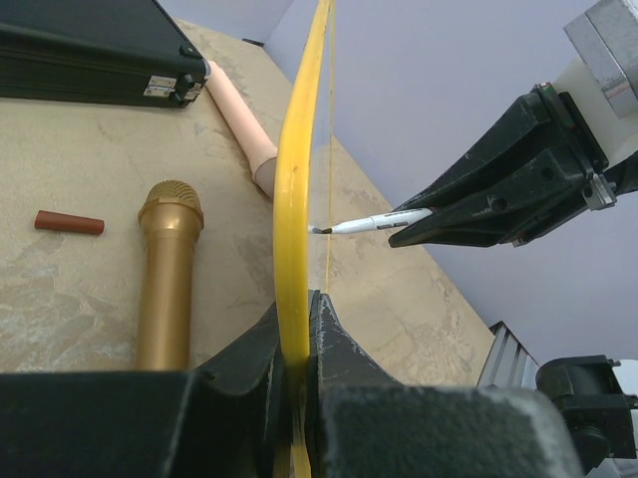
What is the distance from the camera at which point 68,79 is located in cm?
32.9

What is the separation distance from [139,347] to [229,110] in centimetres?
34.1

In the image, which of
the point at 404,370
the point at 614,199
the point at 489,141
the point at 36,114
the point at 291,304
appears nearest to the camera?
the point at 291,304

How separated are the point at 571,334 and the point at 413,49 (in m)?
0.54

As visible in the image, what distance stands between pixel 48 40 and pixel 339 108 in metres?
0.53

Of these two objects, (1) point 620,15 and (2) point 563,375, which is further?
(2) point 563,375

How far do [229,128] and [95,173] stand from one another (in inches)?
8.44

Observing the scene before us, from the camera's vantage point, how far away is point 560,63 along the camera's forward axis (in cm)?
56.1

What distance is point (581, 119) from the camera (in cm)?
21.3

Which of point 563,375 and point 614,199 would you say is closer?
point 614,199

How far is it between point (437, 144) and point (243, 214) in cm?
40.6

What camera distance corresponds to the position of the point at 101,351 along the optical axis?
0.24 m

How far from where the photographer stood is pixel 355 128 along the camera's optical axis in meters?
0.74

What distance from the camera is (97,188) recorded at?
311 mm

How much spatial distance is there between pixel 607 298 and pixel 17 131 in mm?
748

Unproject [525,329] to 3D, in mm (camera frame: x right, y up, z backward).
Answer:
(340, -148, -654)

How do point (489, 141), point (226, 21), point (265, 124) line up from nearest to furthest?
point (489, 141) < point (265, 124) < point (226, 21)

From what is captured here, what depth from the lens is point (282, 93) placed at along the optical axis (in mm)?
699

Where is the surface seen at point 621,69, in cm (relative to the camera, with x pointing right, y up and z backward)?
(12.3, 7.2, -16.0)

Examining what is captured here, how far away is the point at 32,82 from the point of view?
0.31 meters

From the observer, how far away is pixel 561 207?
23.7cm

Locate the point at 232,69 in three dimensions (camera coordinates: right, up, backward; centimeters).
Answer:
(-14.9, 27.9, -62.2)

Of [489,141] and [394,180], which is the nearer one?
[489,141]
